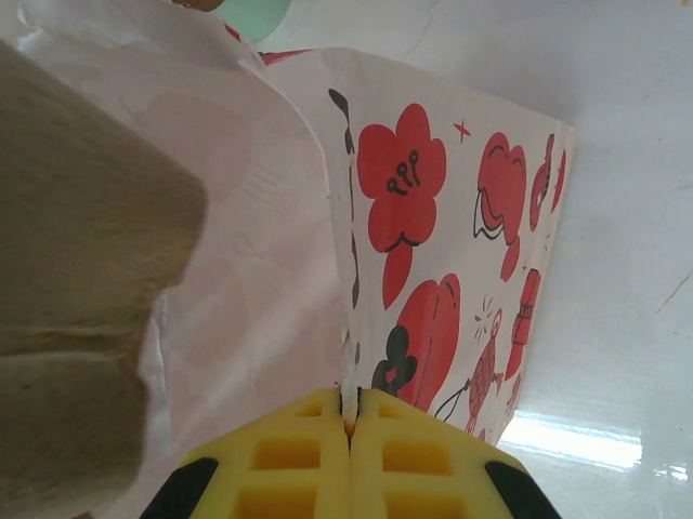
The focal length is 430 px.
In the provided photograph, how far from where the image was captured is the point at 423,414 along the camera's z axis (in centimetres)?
7.8

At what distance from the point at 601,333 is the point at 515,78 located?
19.2cm

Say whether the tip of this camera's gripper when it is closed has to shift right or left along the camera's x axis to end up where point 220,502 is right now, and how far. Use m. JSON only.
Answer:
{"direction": "left", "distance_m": 0.017}

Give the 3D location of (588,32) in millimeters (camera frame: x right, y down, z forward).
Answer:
(165, -153, 285)

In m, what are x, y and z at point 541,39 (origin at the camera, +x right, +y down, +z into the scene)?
(0.140, -0.156, 0.299)

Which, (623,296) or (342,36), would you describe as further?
(342,36)

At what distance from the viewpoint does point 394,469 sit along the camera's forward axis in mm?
71

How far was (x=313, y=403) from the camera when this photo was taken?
0.271 feet

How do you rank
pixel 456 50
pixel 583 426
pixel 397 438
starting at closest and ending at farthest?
pixel 397 438 < pixel 583 426 < pixel 456 50

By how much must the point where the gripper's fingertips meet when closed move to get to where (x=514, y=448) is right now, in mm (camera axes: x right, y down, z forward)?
(130, 112, 231)

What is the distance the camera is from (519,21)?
30.6 cm

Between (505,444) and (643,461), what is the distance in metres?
0.089

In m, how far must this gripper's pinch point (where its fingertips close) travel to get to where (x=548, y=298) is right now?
0.258

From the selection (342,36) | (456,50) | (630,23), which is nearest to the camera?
(630,23)

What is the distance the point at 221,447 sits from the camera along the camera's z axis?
6.7 cm

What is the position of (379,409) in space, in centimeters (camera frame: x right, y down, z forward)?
(0.7, 2.9, 8.1)

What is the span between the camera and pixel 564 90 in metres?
0.294

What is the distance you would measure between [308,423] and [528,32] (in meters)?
0.329

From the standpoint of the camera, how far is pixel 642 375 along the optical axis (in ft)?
0.920

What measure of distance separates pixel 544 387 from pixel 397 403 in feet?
0.903

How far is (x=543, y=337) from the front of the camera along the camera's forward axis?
30.8 centimetres

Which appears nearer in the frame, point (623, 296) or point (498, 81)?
point (623, 296)

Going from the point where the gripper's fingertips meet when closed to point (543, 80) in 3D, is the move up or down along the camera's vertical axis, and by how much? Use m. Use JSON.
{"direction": "up", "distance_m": 0.161}

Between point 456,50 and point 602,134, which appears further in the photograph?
point 456,50

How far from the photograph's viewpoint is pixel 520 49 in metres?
0.306

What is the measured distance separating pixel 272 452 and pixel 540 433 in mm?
307
